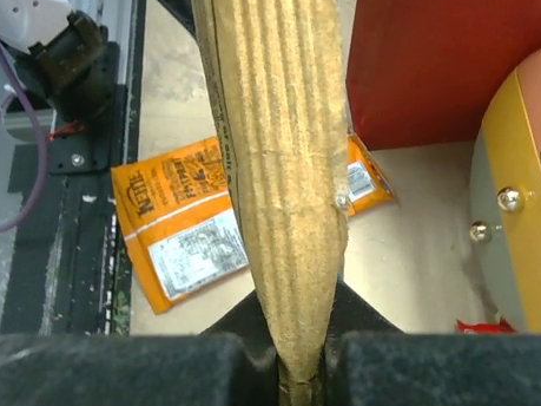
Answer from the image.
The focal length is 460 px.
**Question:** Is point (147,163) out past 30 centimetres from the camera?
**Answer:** yes

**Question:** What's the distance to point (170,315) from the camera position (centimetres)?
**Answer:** 49.5 centimetres

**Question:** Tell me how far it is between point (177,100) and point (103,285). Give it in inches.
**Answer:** 9.8 inches

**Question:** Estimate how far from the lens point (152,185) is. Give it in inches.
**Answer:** 20.7 inches

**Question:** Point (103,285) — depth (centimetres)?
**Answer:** 51.2 centimetres

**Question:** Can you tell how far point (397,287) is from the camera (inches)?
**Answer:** 19.1 inches

